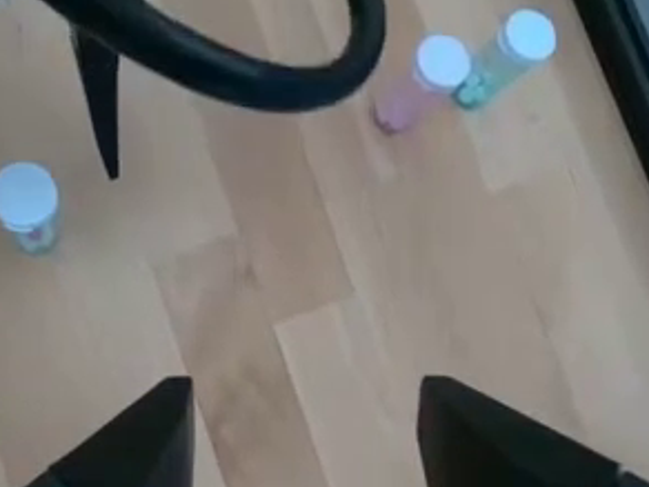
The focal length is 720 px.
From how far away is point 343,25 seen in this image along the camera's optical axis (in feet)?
1.348

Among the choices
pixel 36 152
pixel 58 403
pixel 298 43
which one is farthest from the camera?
pixel 298 43

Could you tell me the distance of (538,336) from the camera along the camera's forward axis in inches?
15.83

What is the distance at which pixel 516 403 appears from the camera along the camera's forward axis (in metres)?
0.388

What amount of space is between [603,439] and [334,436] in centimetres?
15.1

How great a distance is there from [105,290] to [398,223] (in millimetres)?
158

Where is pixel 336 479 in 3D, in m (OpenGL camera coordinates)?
(0.005, -0.115, -0.348)

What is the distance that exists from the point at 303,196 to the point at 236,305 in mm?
68

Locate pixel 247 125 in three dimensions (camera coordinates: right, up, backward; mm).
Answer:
(-41, 61, -378)

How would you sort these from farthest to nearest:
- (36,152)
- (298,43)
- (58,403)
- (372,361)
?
(298,43)
(372,361)
(36,152)
(58,403)

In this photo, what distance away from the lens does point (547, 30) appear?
1.219 feet

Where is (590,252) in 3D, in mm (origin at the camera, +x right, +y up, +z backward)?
(147, -6, -426)

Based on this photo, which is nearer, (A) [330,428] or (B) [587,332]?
(A) [330,428]

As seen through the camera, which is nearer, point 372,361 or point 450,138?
point 372,361

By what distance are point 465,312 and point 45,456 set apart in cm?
22.5

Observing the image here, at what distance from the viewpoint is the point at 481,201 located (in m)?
0.411

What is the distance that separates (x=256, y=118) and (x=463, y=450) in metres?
0.309

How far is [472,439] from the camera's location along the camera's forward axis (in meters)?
0.087

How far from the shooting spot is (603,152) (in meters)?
0.445

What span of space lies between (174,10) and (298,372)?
0.659ft

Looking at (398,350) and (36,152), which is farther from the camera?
(398,350)

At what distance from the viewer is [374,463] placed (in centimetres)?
35.6

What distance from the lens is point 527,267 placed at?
41.1 cm
